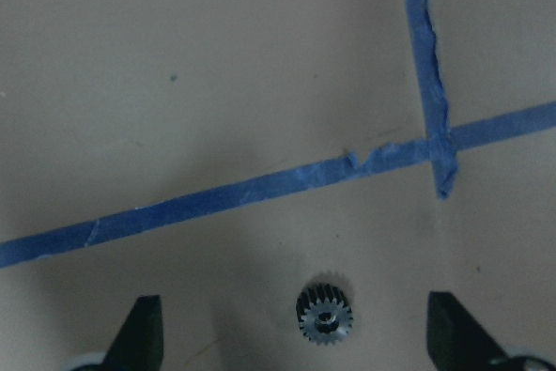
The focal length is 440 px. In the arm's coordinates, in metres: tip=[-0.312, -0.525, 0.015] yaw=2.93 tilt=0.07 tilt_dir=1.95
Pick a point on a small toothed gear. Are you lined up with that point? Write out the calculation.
Small toothed gear: at (325, 318)
Where the gripper would land: (286, 279)
Error right in the image ≈ 0.015 m
Error up in the image ≈ -0.014 m
Image right, in the arm's axes = (cos(yaw), sin(yaw)) = (cos(2.93), sin(2.93)) = (-0.978, 0.210)
Image up, in the arm's axes = (-sin(yaw), cos(yaw)) = (-0.210, -0.978)
Move = error right * image right + error up * image up = 0.015 * (-0.978, 0.210) + (-0.014) * (-0.210, -0.978) = (-0.012, 0.017) m
Goal = tip + move = (-0.312, -0.525) + (-0.012, 0.017) = (-0.324, -0.508) m
Length of the move = sqrt((-0.012)^2 + 0.017^2) = 0.021 m
Lined up (within 0.02 m)? 0.021 >= 0.02, so no
